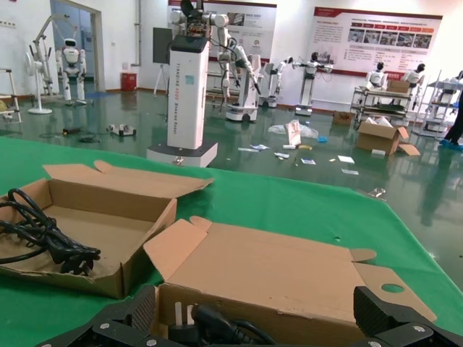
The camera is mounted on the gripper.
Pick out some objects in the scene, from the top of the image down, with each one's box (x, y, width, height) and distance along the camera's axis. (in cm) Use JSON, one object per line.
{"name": "white mobile robot", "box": [147, 0, 90, 167], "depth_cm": 267.6}
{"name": "black tripod screen", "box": [153, 27, 19, 37], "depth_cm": 649.0}
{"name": "white humanoid robot", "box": [56, 38, 31, 67], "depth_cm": 533.2}
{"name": "white humanoid robot", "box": [226, 46, 35, 75], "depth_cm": 564.3}
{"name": "white humanoid robot", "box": [292, 52, 41, 64], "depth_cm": 667.4}
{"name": "white standing fan", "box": [25, 53, 27, 61], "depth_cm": 474.3}
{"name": "white humanoid robot", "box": [258, 56, 36, 52], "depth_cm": 674.5}
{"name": "white humanoid robot", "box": [366, 62, 22, 28], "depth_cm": 563.0}
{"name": "metal cart", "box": [412, 71, 51, 68], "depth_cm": 553.4}
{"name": "red box", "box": [121, 72, 16, 19], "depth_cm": 669.4}
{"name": "metal cart", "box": [351, 87, 61, 42], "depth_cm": 574.2}
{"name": "open brown cardboard box", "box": [357, 121, 63, 34], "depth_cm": 458.3}
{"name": "open brown cardboard box", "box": [0, 161, 212, 137], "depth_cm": 50.8}
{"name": "coiled black power cable", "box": [0, 189, 101, 86], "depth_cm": 38.9}
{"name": "open brown cardboard box", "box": [144, 217, 292, 129], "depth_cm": 31.8}
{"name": "black power plug", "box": [168, 302, 31, 45], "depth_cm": 25.8}

